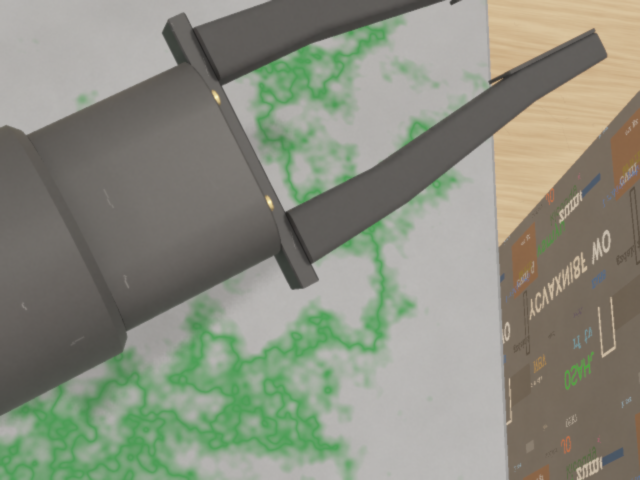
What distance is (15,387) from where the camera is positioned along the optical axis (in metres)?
0.32

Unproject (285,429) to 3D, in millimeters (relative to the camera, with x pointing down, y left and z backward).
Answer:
(80, 15, -501)

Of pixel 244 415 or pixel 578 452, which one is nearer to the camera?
pixel 244 415

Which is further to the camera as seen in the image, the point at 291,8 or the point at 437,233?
the point at 437,233

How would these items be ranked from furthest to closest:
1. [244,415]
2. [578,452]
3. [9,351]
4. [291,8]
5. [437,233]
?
1. [578,452]
2. [437,233]
3. [244,415]
4. [291,8]
5. [9,351]

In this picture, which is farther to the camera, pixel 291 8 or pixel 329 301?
pixel 329 301

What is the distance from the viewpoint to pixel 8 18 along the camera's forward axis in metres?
0.55

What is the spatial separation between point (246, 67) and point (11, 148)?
2.94 inches

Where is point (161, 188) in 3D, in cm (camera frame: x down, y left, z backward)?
(-1.4, 4.5, -33.2)

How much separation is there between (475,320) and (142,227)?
0.24m

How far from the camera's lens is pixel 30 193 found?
0.31 m

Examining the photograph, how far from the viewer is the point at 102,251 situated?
1.073 feet

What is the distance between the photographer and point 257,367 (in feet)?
1.67

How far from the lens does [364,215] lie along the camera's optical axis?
355mm

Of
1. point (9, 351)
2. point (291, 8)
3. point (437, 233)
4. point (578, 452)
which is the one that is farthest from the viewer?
point (578, 452)

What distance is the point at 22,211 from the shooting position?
30.7 centimetres

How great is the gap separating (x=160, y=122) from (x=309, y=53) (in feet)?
0.83

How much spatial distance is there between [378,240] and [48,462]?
177 mm

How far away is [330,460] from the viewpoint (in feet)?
1.64

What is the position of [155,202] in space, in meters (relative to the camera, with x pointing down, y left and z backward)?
(-0.011, 0.046, -0.331)

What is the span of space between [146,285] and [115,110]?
0.05 metres

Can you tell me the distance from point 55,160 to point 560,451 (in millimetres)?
652

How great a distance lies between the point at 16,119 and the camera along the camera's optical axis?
531 mm
